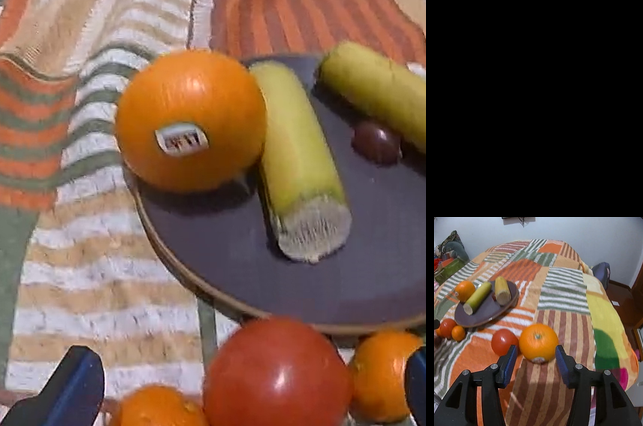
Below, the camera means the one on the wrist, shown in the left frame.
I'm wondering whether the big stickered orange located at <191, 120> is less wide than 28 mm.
no
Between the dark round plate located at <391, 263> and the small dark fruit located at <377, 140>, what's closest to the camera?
the dark round plate
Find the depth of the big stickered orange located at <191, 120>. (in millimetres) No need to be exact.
173 mm
